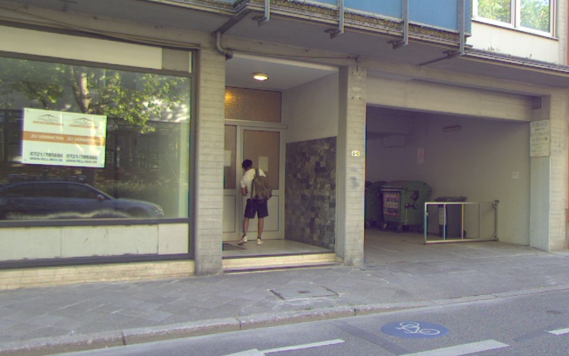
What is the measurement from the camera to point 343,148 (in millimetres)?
9358

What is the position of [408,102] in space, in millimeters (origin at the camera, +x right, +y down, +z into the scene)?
(2475, -1444, 10595)

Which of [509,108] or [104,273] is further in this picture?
[509,108]

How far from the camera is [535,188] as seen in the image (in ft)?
38.7

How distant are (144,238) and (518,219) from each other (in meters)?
8.72

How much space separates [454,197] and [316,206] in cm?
540

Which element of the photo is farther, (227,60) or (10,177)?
(10,177)

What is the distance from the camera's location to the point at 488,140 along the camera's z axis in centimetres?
1335

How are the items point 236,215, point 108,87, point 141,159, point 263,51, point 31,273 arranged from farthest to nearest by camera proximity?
point 141,159, point 236,215, point 108,87, point 263,51, point 31,273

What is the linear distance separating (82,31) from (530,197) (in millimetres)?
9648

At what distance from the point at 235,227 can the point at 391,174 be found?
7.51 m

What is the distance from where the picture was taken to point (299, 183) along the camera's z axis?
35.7 ft

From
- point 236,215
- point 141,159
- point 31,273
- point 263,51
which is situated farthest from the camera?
point 141,159

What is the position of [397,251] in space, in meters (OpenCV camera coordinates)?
(2.21, 1.38, 10.37)

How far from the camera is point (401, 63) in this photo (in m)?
9.86

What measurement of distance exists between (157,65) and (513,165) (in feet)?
28.5

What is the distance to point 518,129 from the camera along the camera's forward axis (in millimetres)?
12479

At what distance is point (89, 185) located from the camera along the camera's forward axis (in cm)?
2107

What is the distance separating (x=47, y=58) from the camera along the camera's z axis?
25.0 feet

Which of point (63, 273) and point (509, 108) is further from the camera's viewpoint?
point (509, 108)

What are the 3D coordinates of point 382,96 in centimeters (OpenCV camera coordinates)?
(191, -152, 1036)

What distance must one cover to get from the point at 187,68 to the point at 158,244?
255cm

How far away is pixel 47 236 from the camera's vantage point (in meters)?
7.64
